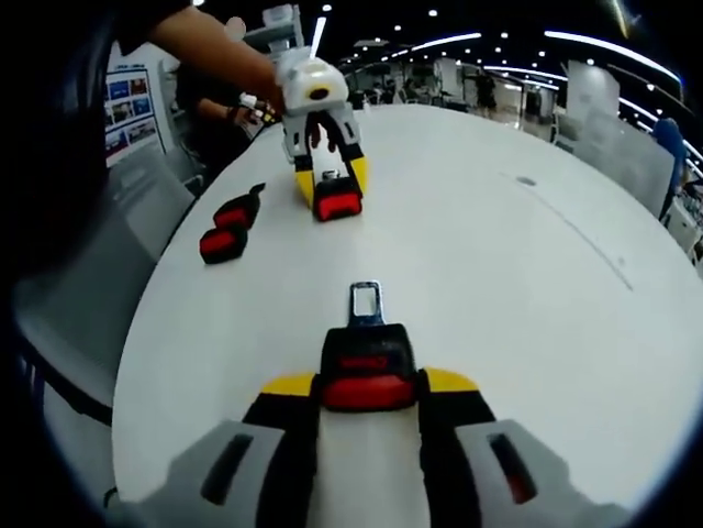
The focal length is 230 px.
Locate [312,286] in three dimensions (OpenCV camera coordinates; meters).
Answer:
(-0.039, 0.014, 0.186)

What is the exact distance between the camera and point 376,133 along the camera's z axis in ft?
1.924

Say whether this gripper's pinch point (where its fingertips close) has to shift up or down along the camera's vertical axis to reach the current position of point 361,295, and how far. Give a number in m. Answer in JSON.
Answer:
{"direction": "up", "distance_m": 0.042}

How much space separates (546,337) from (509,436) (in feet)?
0.400

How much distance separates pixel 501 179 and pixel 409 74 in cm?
634.3

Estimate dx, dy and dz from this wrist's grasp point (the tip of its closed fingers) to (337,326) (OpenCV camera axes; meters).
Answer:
(-0.019, -0.022, 0.031)

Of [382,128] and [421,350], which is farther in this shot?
[382,128]

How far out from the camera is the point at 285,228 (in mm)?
255

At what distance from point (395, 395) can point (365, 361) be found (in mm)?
23

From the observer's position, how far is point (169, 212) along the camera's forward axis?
33.3 centimetres

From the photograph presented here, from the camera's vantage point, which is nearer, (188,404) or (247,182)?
(188,404)

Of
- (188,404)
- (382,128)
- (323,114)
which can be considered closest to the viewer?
(188,404)

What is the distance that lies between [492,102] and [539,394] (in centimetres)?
647.2

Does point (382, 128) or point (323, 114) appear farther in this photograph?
point (382, 128)

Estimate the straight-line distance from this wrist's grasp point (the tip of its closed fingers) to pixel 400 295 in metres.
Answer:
0.067

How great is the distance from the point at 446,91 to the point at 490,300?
6.348 m

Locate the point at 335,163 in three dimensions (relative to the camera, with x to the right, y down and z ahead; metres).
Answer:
(-0.046, -0.199, 0.403)

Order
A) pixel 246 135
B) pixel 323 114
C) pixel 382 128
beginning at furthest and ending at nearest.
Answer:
1. pixel 246 135
2. pixel 382 128
3. pixel 323 114

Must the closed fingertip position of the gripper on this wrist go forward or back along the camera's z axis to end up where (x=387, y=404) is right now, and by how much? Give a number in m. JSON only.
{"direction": "back", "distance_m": 0.027}

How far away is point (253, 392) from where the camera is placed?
12.4 cm

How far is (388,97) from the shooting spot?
15.520 feet

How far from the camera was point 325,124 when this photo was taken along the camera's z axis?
0.262 m

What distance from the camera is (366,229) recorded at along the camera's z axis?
0.771 ft

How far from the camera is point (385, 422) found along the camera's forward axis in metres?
0.107

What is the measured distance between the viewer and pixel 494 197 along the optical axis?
267mm

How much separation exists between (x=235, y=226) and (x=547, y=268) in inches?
12.84

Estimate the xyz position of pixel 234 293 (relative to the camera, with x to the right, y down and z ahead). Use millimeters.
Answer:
(-115, 22, 189)
